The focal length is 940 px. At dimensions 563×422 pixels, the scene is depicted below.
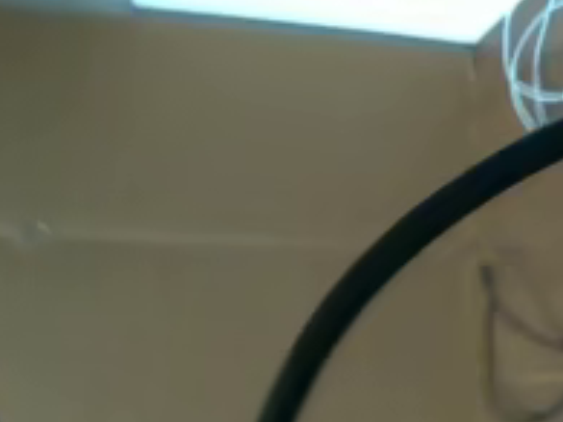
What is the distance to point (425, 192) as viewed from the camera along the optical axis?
37.49 inches

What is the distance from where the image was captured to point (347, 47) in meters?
0.963

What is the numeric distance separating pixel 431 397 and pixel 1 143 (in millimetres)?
471

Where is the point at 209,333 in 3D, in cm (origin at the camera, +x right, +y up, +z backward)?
(-6.3, -11.5, -90.0)

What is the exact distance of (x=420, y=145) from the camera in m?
0.959

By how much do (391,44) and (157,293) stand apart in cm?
34.5

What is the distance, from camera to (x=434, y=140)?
0.963 meters

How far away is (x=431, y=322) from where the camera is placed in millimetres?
932

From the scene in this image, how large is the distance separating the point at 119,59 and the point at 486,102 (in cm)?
35.8

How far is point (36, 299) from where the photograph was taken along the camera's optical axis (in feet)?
2.904

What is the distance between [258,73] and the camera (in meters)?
0.946

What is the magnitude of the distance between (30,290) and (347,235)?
29.8 cm

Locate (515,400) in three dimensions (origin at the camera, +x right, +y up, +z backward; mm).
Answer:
(208, -167, -804)

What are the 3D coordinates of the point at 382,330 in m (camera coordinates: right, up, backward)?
(0.103, -0.119, -0.924)

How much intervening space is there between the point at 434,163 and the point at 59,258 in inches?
14.78

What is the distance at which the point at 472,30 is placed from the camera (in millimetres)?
941

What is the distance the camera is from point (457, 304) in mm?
939
